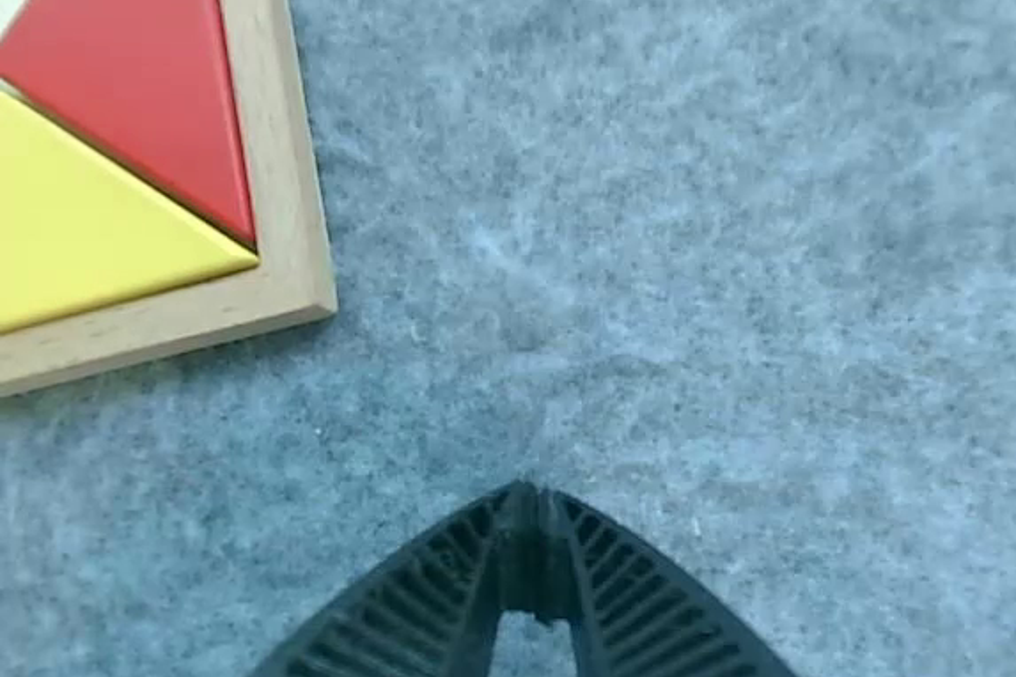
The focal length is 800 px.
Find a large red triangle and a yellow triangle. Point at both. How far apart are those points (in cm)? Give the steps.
Large red triangle: pixel (112, 48), depth ≈ 14.7 cm
Yellow triangle: pixel (93, 238), depth ≈ 14.1 cm
Gap in the image plane ≈ 3.6 cm
Depth gap = 14.7 - 14.1 = 0.6 cm
Total distance = sqrt(gap in the image plane^2 + depth gap^2) = sqrt(3.6^2 + 0.6^2) = 3.6 cm
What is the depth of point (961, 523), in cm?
12.6
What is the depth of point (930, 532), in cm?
12.7
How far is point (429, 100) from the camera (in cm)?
14.8
